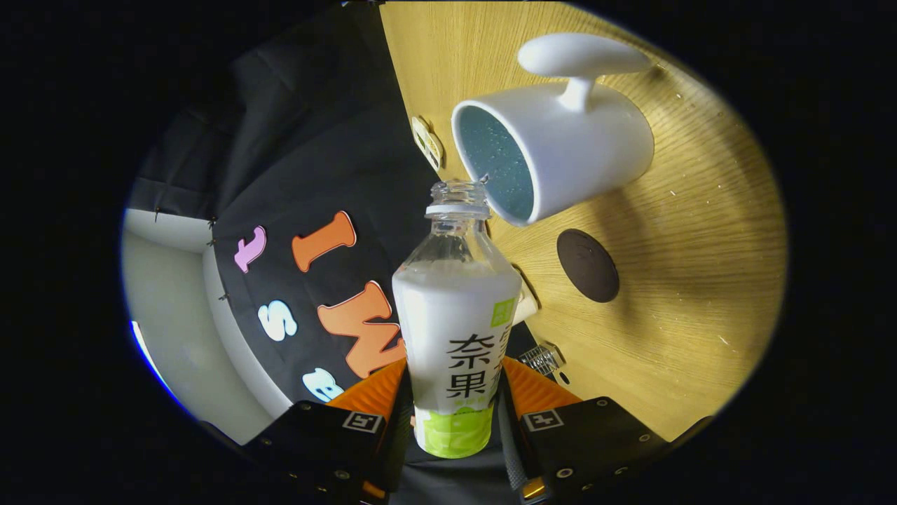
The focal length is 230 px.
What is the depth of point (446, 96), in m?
0.297
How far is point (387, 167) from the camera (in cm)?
79.0
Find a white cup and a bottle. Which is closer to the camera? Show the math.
White cup: at (560, 147), depth ≈ 6.3 cm
Bottle: at (455, 337), depth ≈ 8.6 cm
Compare the depths: 6.3 < 8.6
Closer to the camera: white cup
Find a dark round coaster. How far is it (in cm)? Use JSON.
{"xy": [587, 265], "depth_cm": 21.6}
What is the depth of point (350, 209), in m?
0.780
